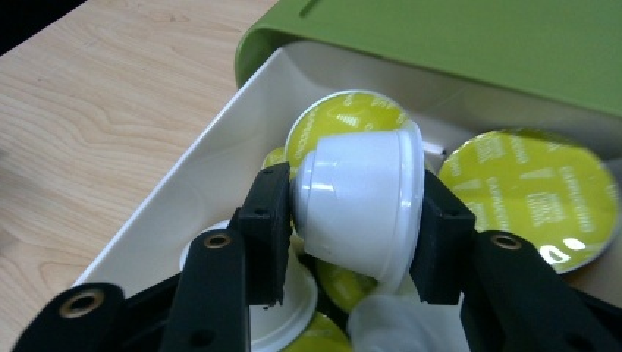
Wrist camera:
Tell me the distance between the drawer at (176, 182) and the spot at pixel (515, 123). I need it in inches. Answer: 4.7 inches
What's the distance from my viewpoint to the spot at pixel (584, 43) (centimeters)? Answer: 10.7 centimeters
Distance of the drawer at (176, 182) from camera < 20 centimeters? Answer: Yes
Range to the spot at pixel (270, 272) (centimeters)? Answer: 7.6 centimeters
